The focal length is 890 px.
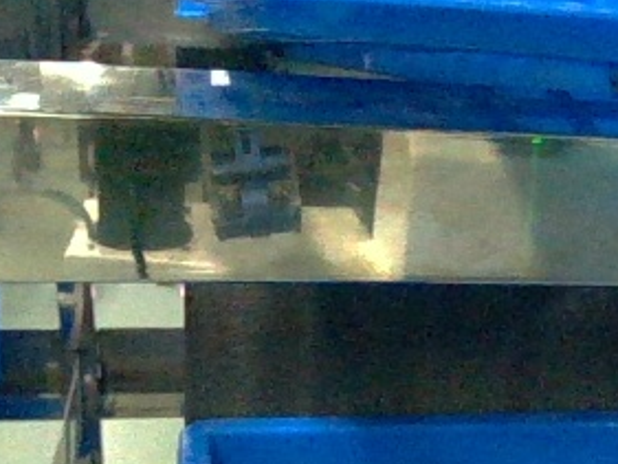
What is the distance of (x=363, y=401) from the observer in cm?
52.8

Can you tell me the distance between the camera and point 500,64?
224mm

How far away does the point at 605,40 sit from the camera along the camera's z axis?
0.637 ft

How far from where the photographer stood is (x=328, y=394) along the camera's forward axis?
52.4 centimetres

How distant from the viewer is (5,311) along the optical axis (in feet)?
3.23

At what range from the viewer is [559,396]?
54.7 cm

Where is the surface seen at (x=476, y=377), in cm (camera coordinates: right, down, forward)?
(10.3, 9.0, 53.6)

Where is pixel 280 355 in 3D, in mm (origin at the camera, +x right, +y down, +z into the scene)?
(-16, 72, 514)

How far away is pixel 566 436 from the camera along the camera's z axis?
1.756ft

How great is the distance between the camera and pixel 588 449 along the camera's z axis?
540mm

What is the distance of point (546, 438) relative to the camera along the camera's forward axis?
0.53 metres
